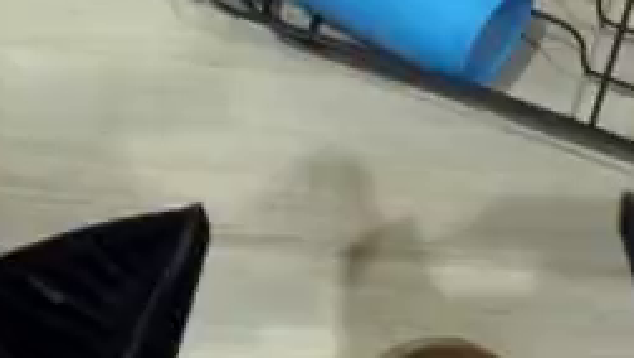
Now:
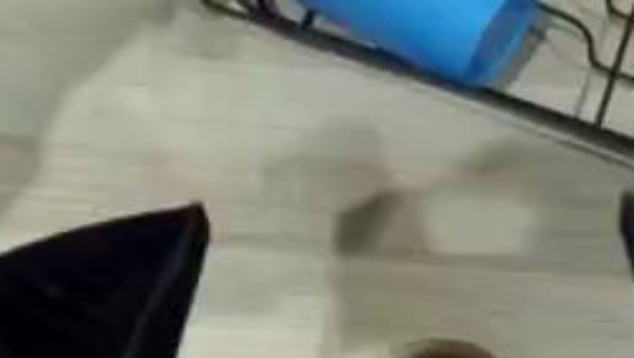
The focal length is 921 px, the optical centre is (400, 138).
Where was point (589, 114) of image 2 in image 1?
[584, 116]
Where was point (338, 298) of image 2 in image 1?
[338, 299]
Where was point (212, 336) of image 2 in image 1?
[213, 336]
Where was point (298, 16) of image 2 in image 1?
[303, 23]
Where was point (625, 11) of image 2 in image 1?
[615, 20]
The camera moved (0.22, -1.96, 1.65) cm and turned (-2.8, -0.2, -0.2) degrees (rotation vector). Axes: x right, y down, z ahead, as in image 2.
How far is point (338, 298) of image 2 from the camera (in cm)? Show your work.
Same point in image 1: (338, 299)
Lens distortion: small
With the camera's turn undone = (338, 299) rotated by (2.8, 0.2, 0.2) degrees = (341, 253)
Shift in y = 253 - 298 = -45 px
Pixels from centre = 253 - 138 = 115 px
Depth = (focal length * move down - pixels from centre * move ahead) / shift = (921 * (-1.96) - 115 * 1.65) / (-45) = (-1805.16 - 189.75) / (-45) = -1994.91 / (-45) = 44.3 cm
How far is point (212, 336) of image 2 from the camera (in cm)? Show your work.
Same point in image 1: (213, 336)
Lens distortion: small
With the camera's turn undone = (213, 336) rotated by (2.8, 0.2, 0.2) degrees = (217, 289)
Shift in y = 289 - 336 = -47 px
Pixels from centre = 289 - 138 = 151 px
Depth = (focal length * move down - pixels from centre * move ahead) / shift = (921 * (-1.96) - 151 * 1.65) / (-47) = (-1805.16 - 249.15) / (-47) = -2054.31 / (-47) = 43.7 cm
